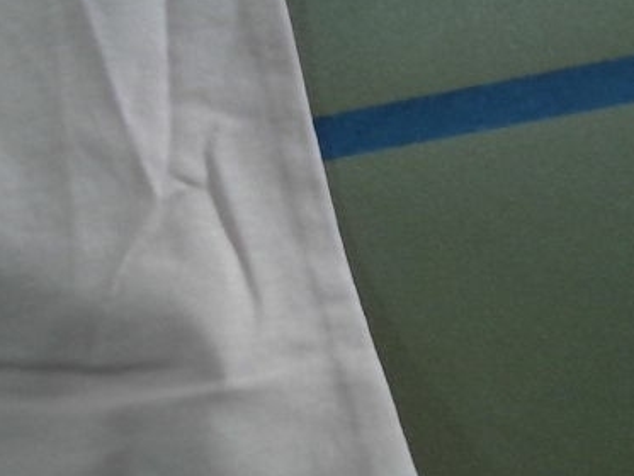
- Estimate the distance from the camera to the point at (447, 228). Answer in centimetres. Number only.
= 16.8
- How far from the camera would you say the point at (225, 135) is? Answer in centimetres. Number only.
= 17.2
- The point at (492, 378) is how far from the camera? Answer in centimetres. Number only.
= 16.4
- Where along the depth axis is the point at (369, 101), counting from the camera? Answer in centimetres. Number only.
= 17.3
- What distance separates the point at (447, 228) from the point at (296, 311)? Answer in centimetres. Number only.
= 3.7
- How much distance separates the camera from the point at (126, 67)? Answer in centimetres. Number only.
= 17.2
